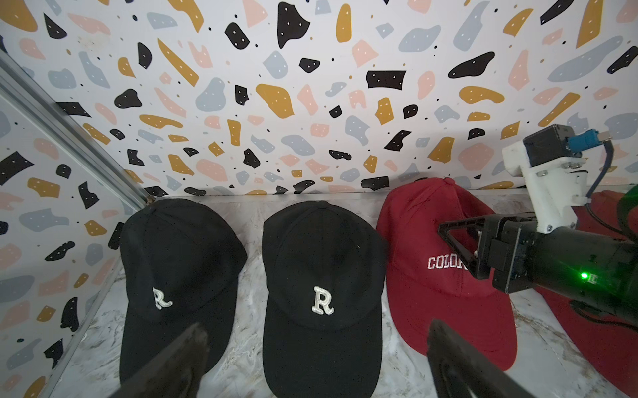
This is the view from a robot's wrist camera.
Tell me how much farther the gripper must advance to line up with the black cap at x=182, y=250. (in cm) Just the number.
18.8
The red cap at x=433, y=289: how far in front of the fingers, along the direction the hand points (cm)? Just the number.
15.6
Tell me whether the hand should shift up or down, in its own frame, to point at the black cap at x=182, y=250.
down
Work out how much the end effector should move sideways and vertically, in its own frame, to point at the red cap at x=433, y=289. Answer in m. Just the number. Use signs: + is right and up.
+0.158, -0.138
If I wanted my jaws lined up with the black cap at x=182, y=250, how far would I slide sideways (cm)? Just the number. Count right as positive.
-18.3
